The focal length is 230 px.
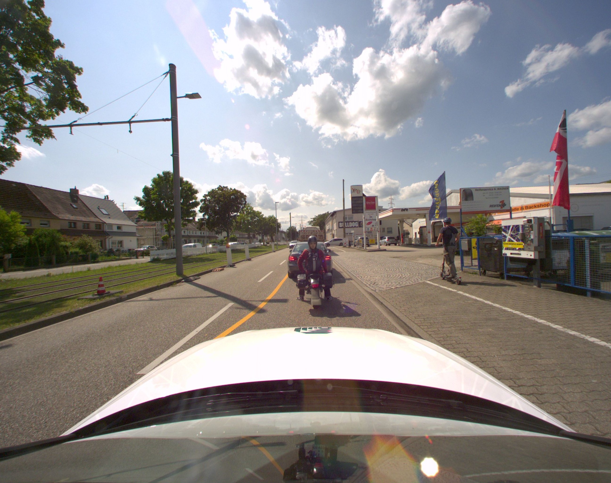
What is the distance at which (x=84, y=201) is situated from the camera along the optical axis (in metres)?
37.4

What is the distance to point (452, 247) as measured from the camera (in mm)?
6743

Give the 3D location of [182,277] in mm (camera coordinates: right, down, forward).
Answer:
(-5727, 1648, 10273)

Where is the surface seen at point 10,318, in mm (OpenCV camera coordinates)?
(-6644, 1715, 5068)

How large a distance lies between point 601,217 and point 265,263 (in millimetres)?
30451

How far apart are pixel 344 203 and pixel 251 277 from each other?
29.7 metres

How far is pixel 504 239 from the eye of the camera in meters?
6.48

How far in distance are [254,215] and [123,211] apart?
94.8 ft

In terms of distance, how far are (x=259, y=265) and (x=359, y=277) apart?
753 cm

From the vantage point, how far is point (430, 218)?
58.5 ft

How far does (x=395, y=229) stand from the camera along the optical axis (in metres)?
60.0

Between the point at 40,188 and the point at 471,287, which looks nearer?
the point at 471,287

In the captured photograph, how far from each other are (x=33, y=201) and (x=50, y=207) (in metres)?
1.61

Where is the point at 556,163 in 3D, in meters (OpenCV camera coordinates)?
(9.73, -2.97, 9.03)

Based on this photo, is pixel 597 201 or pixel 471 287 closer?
pixel 471 287

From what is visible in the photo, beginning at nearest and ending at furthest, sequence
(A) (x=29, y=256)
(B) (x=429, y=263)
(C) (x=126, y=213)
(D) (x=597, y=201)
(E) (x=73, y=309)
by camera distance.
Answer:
(E) (x=73, y=309) → (B) (x=429, y=263) → (D) (x=597, y=201) → (A) (x=29, y=256) → (C) (x=126, y=213)

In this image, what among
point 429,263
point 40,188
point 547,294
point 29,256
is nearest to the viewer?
point 547,294

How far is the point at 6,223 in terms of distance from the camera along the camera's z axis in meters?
21.3

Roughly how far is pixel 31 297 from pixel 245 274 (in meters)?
7.09

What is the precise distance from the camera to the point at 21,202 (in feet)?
92.1

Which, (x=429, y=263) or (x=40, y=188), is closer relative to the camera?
(x=429, y=263)

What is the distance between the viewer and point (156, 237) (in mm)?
49014

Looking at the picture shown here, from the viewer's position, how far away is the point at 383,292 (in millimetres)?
6230
